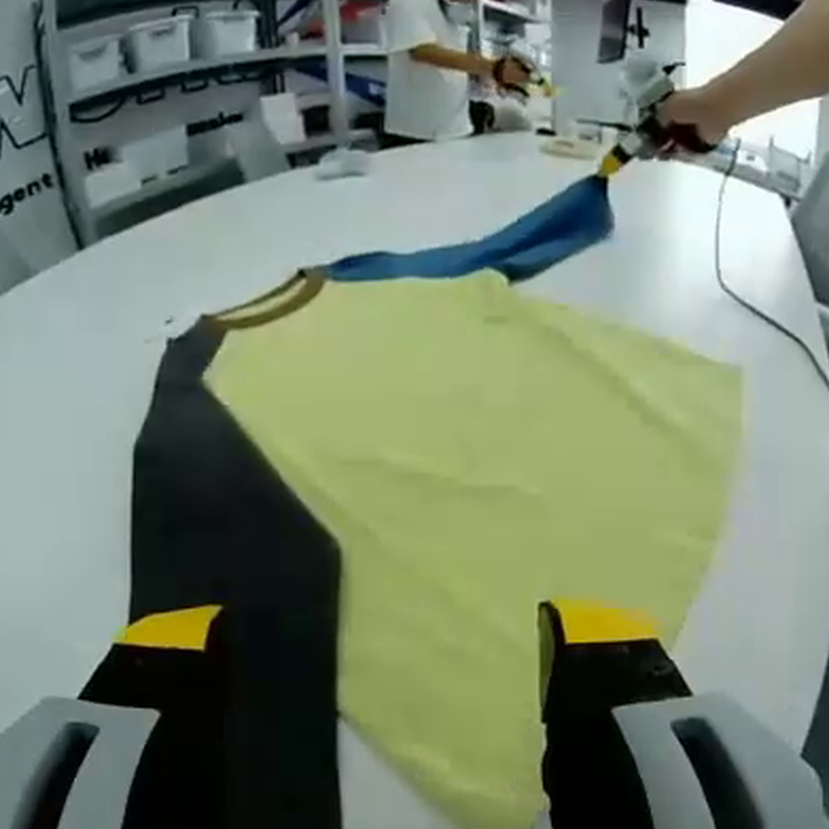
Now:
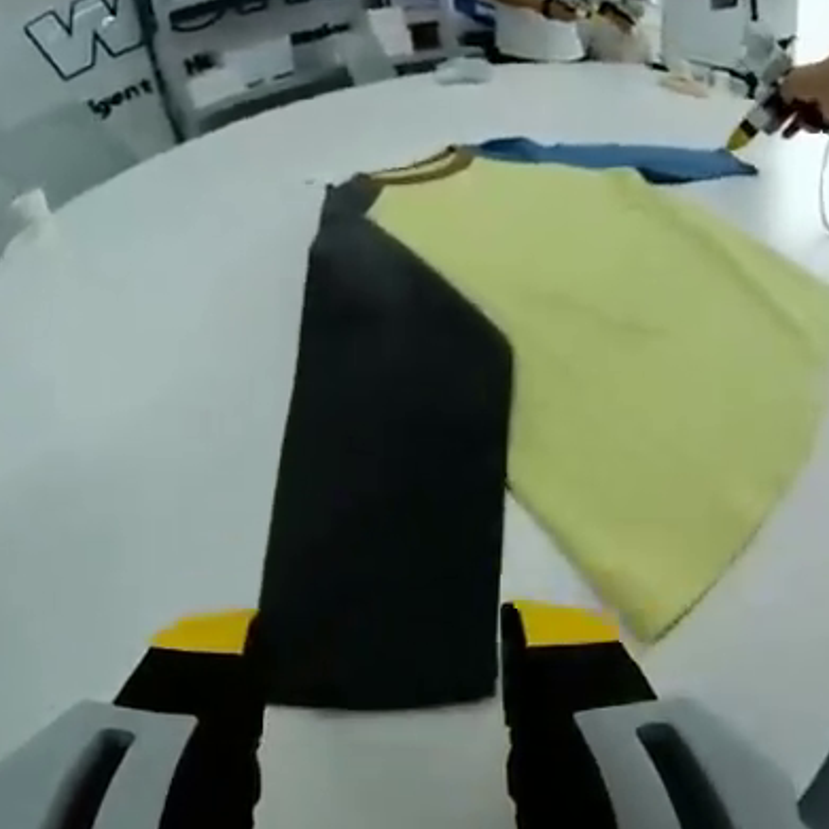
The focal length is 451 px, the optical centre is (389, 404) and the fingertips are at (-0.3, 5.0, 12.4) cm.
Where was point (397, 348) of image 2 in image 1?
[219, 556]
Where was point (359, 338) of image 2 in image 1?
[186, 539]
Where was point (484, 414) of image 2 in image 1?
[310, 634]
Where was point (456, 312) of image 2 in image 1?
[280, 506]
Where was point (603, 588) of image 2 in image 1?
[454, 813]
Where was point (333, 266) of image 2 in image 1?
[160, 453]
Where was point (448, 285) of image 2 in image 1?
[273, 469]
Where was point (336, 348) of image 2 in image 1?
[164, 552]
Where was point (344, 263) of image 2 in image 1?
[171, 450]
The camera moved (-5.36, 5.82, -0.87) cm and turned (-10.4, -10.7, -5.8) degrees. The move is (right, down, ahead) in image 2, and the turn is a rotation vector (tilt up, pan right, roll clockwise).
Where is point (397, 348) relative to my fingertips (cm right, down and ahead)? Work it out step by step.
Match in image 1: (219, 556)
Lens distortion: too large to triangulate
Depth by eye ≈ 23.7 cm
Right of the camera = (x − centre x) × depth / focal length = (397 − 389) × 23.7 / 451 = 0.4 cm
Down from the camera = (y − centre y) × depth / focal length = (348 − 404) × 23.7 / 451 = -2.9 cm
From the fingertips = (right, down, depth) − fingertips = (0.4, -2.9, 23.7) − (-0.3, 5.0, 12.4) = (0.7, -7.9, 11.3) cm
Between the fingers? no
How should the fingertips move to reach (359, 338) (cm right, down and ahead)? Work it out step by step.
Match in image 1: (186, 539)
Lens distortion: too large to triangulate
Depth by eye ≈ 24.5 cm
Right of the camera = (x − centre x) × depth / focal length = (359 − 389) × 24.5 / 451 = -1.6 cm
Down from the camera = (y − centre y) × depth / focal length = (338 − 404) × 24.5 / 451 = -3.6 cm
From the fingertips = (right, down, depth) − fingertips = (-1.6, -3.6, 24.5) − (-0.3, 5.0, 12.4) = (-1.3, -8.6, 12.1) cm
Between the fingers? no
